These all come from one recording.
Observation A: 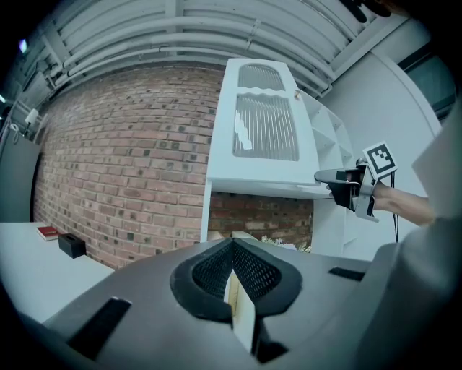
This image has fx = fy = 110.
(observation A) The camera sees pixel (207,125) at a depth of 629 millimetres.
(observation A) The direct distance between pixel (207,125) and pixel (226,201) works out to 482 millimetres.
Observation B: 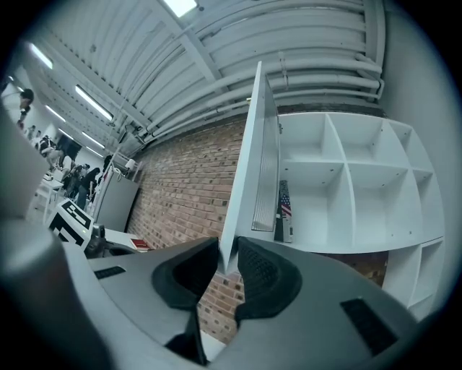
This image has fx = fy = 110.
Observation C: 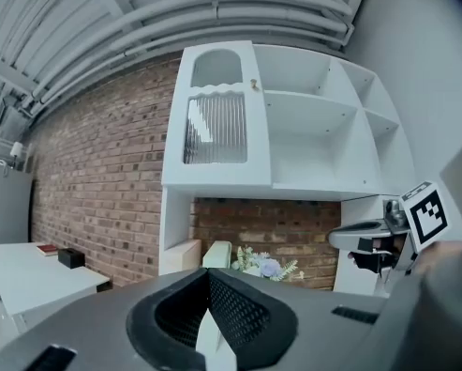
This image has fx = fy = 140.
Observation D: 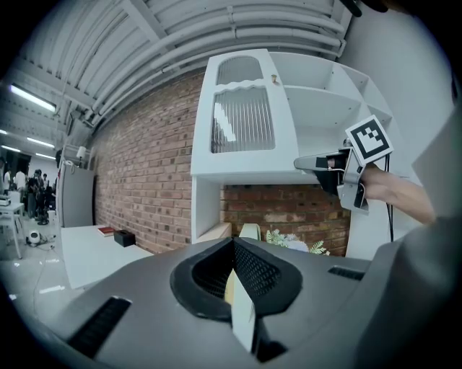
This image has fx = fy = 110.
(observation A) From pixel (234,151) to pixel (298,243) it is 793 millimetres.
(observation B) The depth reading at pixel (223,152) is 1042 millimetres.
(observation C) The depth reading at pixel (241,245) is 633 millimetres.
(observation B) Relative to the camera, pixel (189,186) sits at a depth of 1062 millimetres.
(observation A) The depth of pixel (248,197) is 614 millimetres.
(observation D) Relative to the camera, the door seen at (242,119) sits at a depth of 295 millimetres.
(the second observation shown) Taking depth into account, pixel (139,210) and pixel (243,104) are 2041 millimetres apart.
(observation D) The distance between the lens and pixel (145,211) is 721 millimetres.
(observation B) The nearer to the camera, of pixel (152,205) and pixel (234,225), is pixel (234,225).
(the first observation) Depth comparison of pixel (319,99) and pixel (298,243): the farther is pixel (319,99).
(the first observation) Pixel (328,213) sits 512 millimetres from the camera.
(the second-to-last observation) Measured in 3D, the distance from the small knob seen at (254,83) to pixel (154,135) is 640 millimetres.
